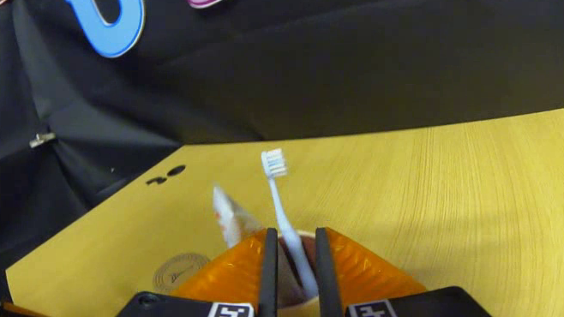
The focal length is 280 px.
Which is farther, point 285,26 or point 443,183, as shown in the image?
point 285,26

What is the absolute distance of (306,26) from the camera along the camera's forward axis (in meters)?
0.333

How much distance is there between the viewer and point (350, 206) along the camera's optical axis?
316 millimetres

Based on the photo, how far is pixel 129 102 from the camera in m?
0.666

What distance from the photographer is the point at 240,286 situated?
95 millimetres

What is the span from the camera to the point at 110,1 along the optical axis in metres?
0.401

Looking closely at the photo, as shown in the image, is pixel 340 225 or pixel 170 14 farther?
pixel 170 14

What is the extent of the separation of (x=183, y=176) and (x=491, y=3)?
664mm

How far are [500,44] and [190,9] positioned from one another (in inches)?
18.46

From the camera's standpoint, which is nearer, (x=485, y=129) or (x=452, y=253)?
(x=452, y=253)

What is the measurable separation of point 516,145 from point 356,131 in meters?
0.268

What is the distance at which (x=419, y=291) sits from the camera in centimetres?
8.0

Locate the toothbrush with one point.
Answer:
(280, 208)

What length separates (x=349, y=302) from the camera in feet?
0.272

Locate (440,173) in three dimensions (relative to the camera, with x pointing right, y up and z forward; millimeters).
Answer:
(187, -28, 291)

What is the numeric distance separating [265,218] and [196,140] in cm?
43.5

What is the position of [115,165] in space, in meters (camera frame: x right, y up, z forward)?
(-0.575, -0.054, 0.833)

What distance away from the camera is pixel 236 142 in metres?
0.643
